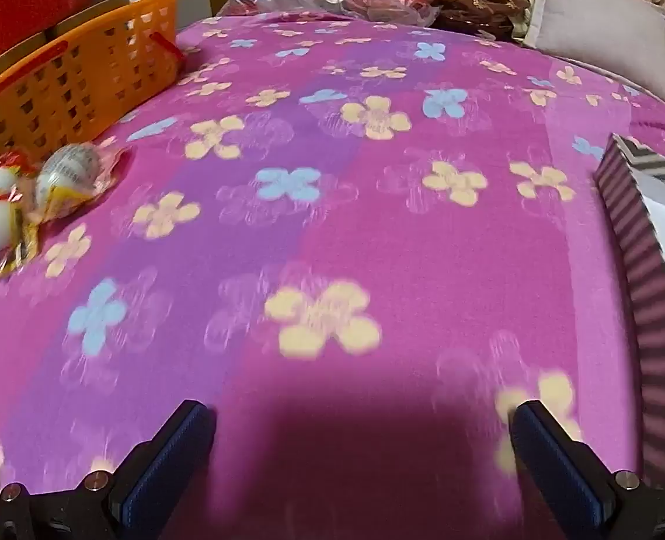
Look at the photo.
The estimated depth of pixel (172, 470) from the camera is 0.079 meters.
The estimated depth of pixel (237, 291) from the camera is 0.136 meters.
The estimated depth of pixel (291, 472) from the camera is 0.097 meters.
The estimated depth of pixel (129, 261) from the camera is 0.148 meters.
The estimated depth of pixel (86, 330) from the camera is 0.129 meters.
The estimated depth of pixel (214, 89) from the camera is 0.239 meters.
